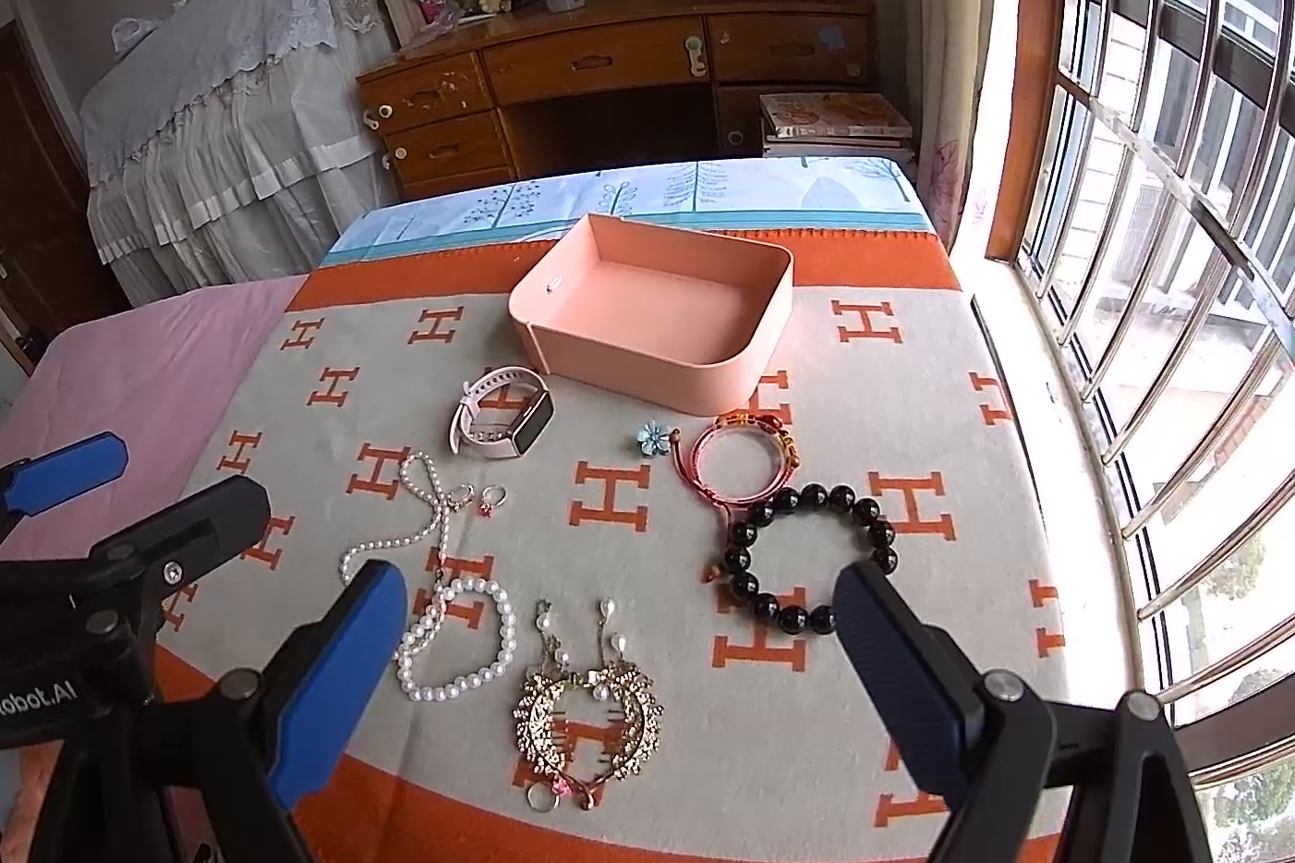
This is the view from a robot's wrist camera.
Looking at this photo, what's the depth of the pink tray at (661, 315) in millimetres? Answer: 416 mm.
Grasp planning: width of the white watch at (513, 440) in millimetres? Answer: 65 mm.
If you measured straight from the white watch at (513, 440) to the pink sheet at (153, 373) with a ruler, what would you get in millimetres? Answer: 941 mm.
How do the tiny blue flower at (651, 440) and the pink sheet at (153, 373) compare, which is closer to the camera? Answer: The tiny blue flower.
how far is it the pink tray at (661, 315) to the tiny blue flower at (651, 440)
I need it in millimetres. Answer: 120 mm.
